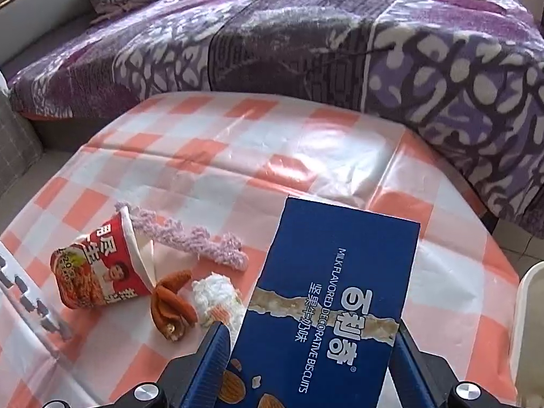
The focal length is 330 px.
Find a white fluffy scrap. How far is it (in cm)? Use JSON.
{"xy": [215, 296], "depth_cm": 21.4}
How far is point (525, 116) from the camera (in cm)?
30.7
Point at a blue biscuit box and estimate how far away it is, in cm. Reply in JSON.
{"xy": [326, 326], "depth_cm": 11.0}
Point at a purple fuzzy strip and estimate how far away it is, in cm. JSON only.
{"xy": [197, 237], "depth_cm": 26.7}
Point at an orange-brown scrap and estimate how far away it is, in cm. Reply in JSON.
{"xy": [172, 307], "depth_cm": 22.4}
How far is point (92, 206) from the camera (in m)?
0.33
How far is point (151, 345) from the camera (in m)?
0.23
